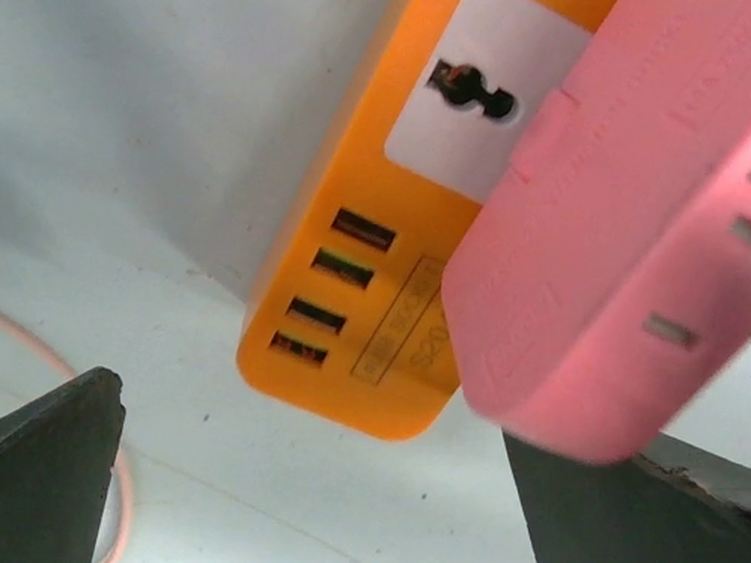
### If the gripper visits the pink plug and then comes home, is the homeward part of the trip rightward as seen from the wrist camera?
no

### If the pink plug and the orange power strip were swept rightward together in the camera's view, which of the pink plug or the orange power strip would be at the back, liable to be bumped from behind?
the orange power strip

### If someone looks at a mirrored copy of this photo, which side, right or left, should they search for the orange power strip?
left

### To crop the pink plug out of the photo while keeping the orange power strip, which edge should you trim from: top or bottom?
bottom

